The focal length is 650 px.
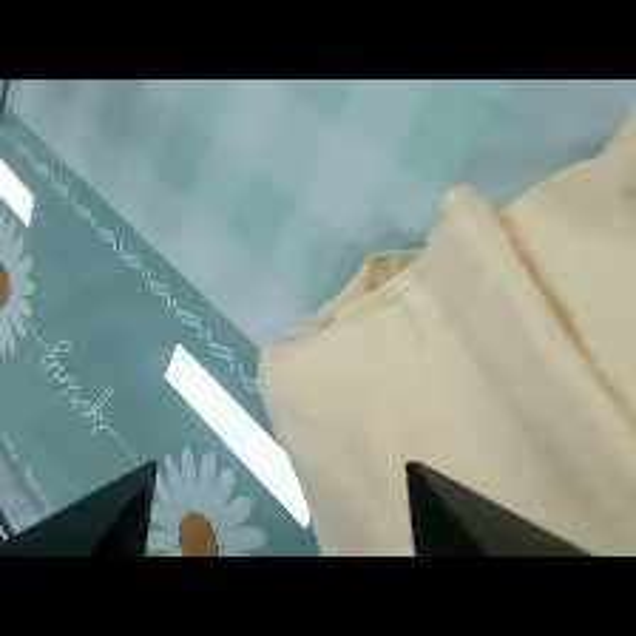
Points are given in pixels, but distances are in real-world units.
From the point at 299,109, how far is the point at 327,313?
109 mm

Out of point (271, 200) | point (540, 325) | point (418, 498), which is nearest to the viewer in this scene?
point (418, 498)

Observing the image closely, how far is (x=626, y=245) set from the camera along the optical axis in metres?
0.236

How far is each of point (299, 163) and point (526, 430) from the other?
0.178 metres

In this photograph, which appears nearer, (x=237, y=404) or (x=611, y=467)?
(x=611, y=467)

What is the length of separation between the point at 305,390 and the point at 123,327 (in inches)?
7.05

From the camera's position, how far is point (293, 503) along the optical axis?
363mm

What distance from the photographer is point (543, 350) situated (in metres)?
0.254

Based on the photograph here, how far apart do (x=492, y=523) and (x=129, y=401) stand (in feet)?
1.162

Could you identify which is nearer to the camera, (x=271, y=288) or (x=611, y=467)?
(x=611, y=467)

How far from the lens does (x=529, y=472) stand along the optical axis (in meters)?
0.269

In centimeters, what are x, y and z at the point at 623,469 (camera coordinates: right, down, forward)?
(12.7, 4.3, 23.9)

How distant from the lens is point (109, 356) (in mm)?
479

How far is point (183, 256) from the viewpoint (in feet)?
1.367

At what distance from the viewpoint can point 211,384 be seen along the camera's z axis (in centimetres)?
40.6

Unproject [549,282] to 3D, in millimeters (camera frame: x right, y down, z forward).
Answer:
(107, -28, 255)

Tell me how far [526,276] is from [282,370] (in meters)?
0.138

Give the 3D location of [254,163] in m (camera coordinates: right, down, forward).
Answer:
(-0.012, -0.108, 0.368)

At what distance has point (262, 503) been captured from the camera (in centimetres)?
38.0

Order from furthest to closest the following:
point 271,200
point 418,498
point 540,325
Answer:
point 271,200 > point 540,325 > point 418,498

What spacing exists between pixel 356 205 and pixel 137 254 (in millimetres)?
187

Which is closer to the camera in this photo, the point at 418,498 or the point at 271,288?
the point at 418,498

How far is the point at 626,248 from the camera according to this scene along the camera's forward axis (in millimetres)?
236
